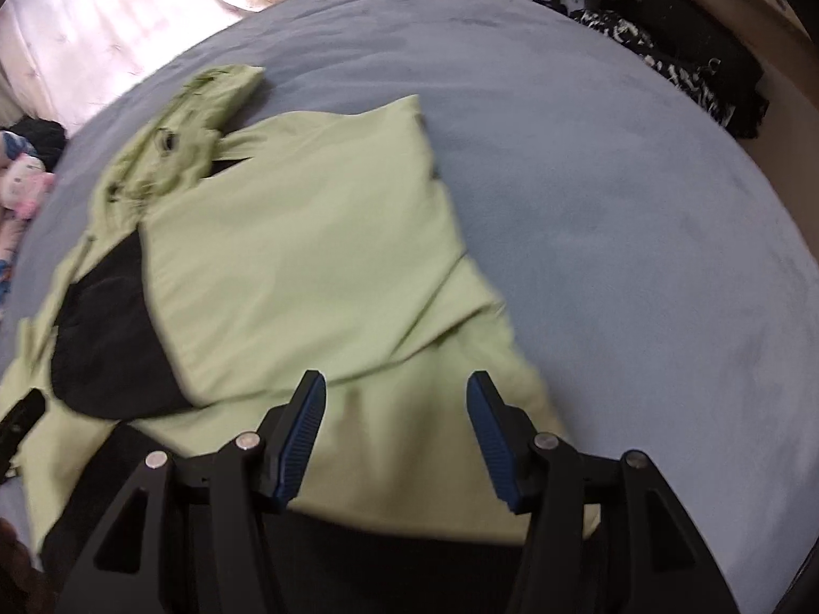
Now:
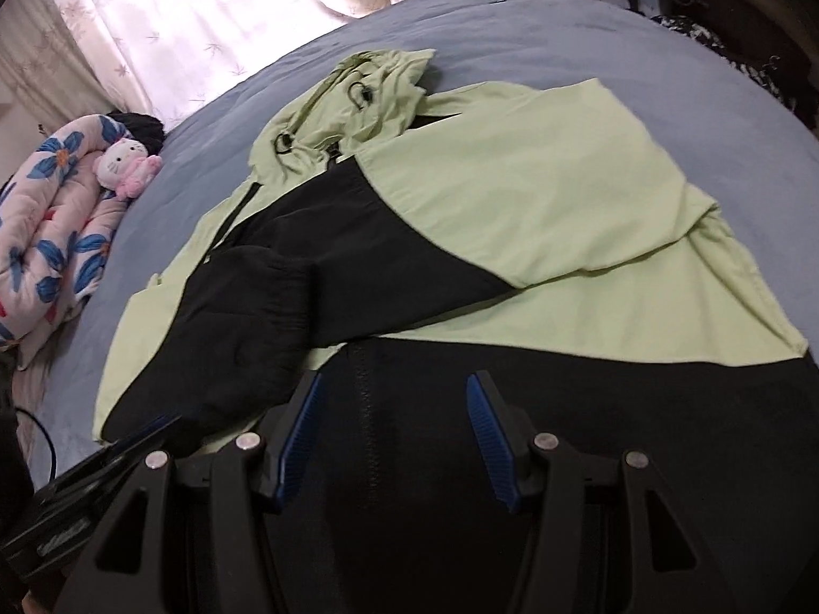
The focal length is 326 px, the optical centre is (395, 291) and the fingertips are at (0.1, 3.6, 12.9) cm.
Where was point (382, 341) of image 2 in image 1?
[128, 429]
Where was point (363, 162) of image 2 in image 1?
[148, 229]
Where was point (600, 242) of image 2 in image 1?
[292, 360]
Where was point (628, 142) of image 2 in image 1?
[389, 205]
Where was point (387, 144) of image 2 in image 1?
[169, 206]
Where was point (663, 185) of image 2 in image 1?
[409, 274]
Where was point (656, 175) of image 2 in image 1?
[405, 259]
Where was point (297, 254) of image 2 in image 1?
[92, 333]
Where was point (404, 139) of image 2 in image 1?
[182, 200]
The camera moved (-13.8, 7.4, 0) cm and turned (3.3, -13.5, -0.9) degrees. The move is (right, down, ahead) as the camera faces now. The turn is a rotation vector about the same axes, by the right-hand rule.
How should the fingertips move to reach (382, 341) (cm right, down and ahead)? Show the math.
In image 1: (128, 429)
Lens distortion: too large to triangulate
Estimated depth ~ 18.9 cm
Right of the camera = (x - centre x) * depth / focal length = (382 - 395) * 18.9 / 326 = -0.8 cm
Down from the camera = (y - centre y) * depth / focal length = (341 - 291) * 18.9 / 326 = 2.9 cm
Offset = (right, down, depth) - fingertips = (-0.8, 2.9, 18.9) - (0.1, 3.6, 12.9) = (-0.9, -0.7, 6.0) cm
Between the fingers? no
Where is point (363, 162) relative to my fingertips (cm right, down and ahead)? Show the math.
In image 1: (148, 229)
Lens distortion: too large to triangulate
Estimated depth ~ 28.2 cm
Right of the camera ~ -2.9 cm
Down from the camera ~ -11.9 cm
Offset = (right, down, depth) - fingertips = (-2.9, -11.9, 28.2) - (0.1, 3.6, 12.9) = (-3.0, -15.5, 15.3) cm
Between the fingers? no
